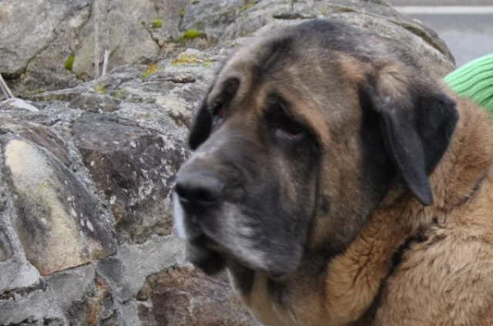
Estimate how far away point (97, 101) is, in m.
3.900
